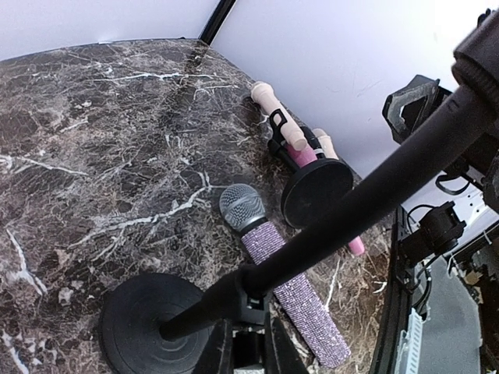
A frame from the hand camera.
- Before grasping the stand @ (236, 299), what lateral and vertical alignment move is needed?
- 0.5 cm left, 0.6 cm up.
- I need to know whether the microphone @ (242, 206) is less than 30 cm from the hand's fingertips.
- Yes.
- In the approach direction, what's the distance between the fingertips and the stand @ (236, 299)?
- Approx. 1.1 cm.
